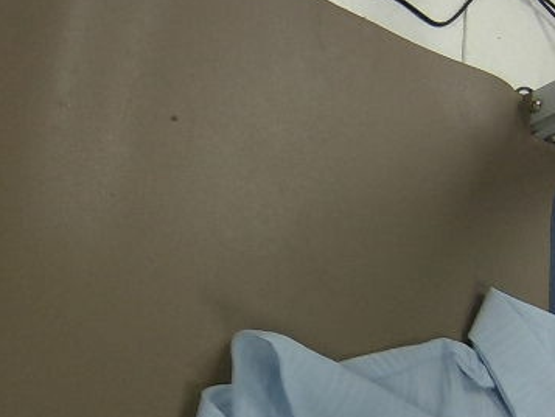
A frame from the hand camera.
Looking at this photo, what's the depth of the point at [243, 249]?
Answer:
approximately 14.8 inches
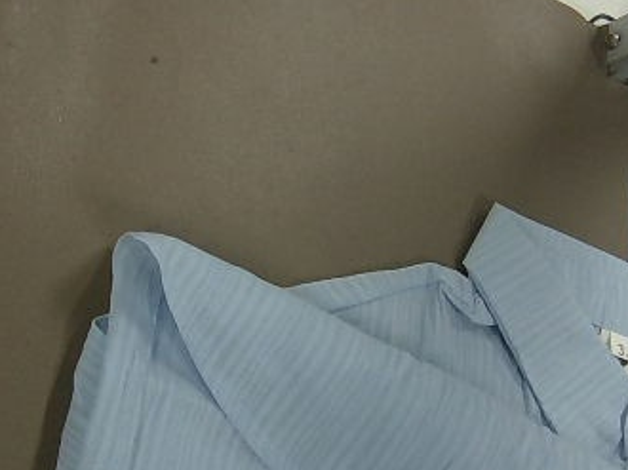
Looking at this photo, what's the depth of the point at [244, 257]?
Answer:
approximately 14.4 inches
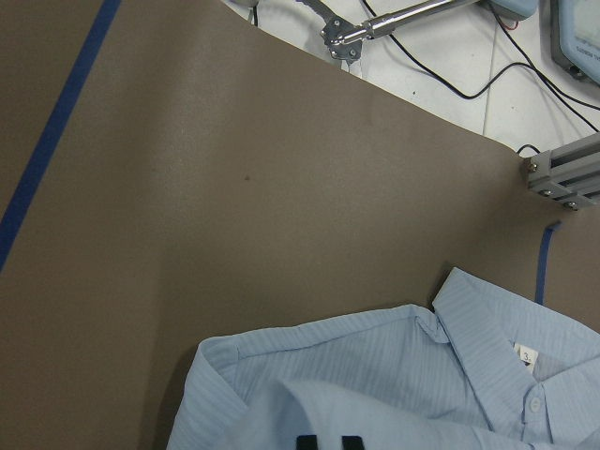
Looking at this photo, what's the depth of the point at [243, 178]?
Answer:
approximately 11.8 inches
